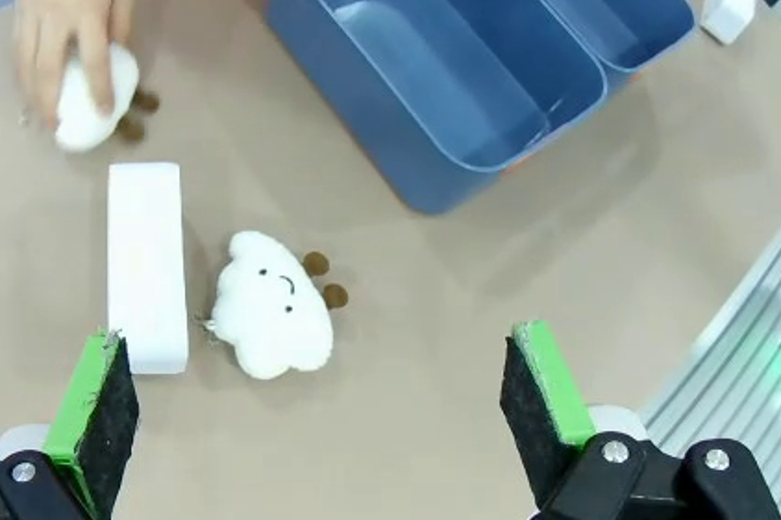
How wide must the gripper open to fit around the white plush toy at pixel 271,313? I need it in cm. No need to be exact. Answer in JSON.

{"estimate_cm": 9}

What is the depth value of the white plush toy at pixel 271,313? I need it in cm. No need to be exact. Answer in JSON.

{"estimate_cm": 44}

